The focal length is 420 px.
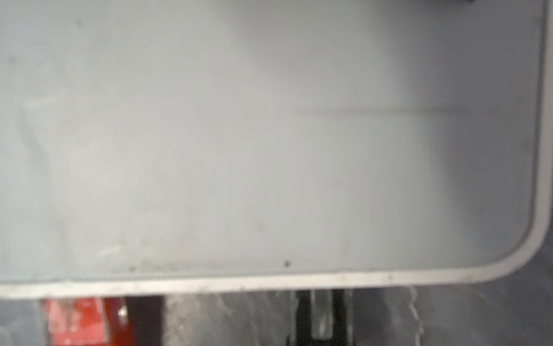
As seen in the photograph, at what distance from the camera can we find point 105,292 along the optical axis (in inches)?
2.86

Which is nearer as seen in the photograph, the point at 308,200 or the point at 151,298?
the point at 308,200

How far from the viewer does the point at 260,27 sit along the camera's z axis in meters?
0.066

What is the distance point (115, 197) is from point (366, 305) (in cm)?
5.5

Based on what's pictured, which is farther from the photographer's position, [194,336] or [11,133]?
[194,336]

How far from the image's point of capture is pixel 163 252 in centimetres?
7.0

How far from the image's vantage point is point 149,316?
9.3 centimetres

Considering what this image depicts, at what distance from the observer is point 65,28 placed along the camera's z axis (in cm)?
6.7

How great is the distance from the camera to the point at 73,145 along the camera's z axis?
0.227ft

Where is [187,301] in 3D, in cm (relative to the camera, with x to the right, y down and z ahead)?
(-1.9, 2.6, 9.2)

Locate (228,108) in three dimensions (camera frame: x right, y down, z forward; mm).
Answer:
(-7, -9, 67)

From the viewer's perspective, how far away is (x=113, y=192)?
0.070 m

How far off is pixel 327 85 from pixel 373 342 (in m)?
0.056

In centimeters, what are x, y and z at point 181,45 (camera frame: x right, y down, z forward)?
(-1.4, -1.8, 6.7)

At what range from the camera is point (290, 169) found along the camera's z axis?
67mm

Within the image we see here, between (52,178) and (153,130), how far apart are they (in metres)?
0.018

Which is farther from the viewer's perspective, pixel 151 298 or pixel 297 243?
pixel 151 298

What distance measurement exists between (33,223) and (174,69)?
0.032 metres

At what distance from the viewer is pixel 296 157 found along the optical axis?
6.7cm

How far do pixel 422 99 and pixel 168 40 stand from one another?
4.0 cm

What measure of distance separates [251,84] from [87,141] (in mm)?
27
